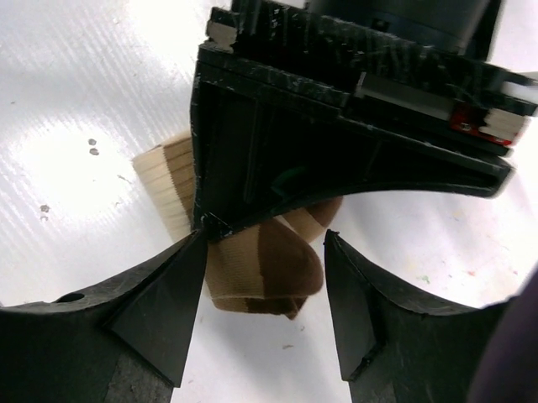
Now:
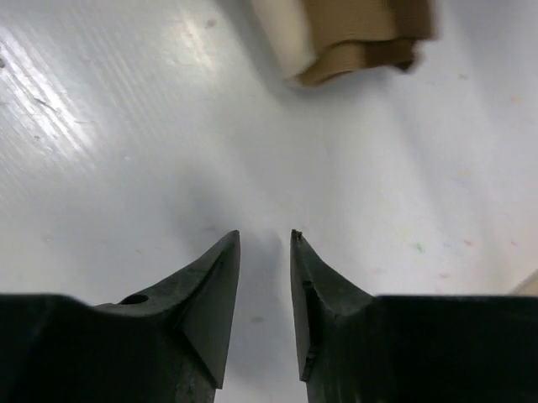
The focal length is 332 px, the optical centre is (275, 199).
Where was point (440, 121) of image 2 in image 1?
hidden
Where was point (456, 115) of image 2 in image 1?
hidden
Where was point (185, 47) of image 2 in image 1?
hidden
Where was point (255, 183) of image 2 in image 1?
hidden
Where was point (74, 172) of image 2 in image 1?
[142, 226]
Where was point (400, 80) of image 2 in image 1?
hidden
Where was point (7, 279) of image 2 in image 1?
hidden
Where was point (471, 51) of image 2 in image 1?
hidden
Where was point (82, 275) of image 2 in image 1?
hidden
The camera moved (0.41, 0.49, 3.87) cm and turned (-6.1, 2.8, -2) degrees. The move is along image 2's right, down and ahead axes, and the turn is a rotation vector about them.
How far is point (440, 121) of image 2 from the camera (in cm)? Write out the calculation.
Match in image 1: hidden, so can't triangulate
Depth: about 19.2 cm
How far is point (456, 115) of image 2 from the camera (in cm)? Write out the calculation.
Match in image 1: hidden, so can't triangulate
Depth: about 19.4 cm
